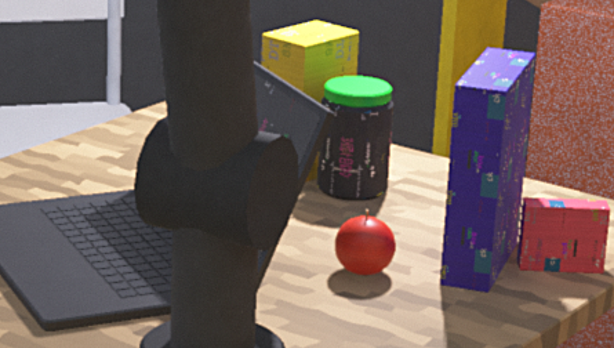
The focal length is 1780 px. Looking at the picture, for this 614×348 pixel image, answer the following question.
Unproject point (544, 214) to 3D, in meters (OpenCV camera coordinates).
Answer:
(0.247, 0.043, 1.862)

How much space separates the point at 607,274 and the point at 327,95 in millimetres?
385

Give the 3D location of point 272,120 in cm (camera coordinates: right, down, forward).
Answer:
(-3.5, -5.4, 182.0)

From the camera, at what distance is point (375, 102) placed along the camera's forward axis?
2026mm

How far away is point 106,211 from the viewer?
6.418 ft

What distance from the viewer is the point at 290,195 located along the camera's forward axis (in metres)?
1.554

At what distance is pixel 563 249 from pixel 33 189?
24.16 inches

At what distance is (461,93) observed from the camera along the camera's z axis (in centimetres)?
176.4

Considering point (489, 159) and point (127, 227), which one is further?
point (127, 227)

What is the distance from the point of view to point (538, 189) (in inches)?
83.76

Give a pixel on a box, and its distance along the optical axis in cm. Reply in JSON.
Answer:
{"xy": [563, 235], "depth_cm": 187.0}

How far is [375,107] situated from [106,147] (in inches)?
14.73

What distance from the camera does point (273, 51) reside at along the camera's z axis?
208.5 cm

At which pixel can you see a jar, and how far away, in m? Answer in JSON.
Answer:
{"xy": [356, 138], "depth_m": 2.031}

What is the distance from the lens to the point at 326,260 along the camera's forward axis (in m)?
1.886

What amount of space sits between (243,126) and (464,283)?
430 millimetres

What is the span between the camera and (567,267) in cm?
188.2
